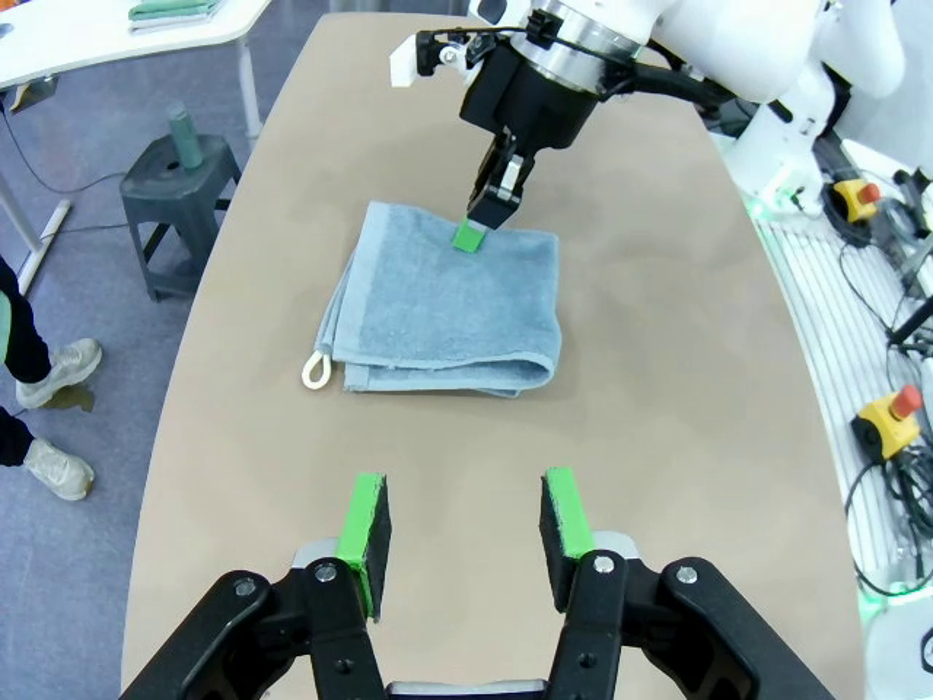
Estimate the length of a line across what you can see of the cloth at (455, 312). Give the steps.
True size ≈ 19.1 cm
Edges: (337, 290), (558, 332)
Size in pixels = √((558 - 337)² + (332 - 290)²) = 225 px
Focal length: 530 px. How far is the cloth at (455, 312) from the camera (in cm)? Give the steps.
Distance from the camera = focal length · true size / size in pixels = 530 · 19.1 / 225 = 45.0 cm
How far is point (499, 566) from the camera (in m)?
0.347
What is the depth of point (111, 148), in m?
1.805
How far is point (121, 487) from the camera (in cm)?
115.4
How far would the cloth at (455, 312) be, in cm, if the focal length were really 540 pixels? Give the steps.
Distance from the camera = focal length · true size / size in pixels = 540 · 19.1 / 225 = 45.8 cm
